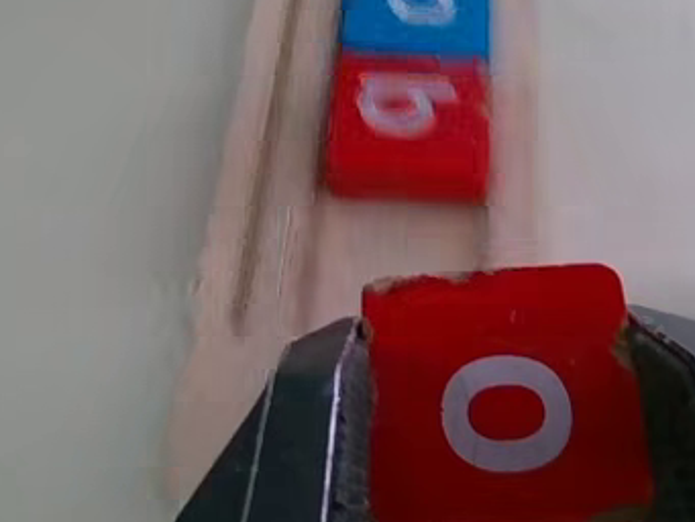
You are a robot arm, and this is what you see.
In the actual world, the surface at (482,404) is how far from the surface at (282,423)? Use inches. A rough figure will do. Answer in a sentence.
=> The distance separating the surface at (482,404) and the surface at (282,423) is roughly 1 inch.
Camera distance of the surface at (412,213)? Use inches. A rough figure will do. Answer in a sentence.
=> From where the picture was taken, the surface at (412,213) is about 6 inches away.
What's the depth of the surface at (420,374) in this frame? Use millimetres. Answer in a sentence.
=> The surface at (420,374) sits 95 millimetres from the camera.
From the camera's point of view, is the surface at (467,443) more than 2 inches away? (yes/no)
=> Yes.
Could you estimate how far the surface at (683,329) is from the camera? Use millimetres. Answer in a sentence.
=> In this image, the depth of the surface at (683,329) is roughly 87 millimetres.
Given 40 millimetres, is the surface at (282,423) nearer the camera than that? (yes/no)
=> No.
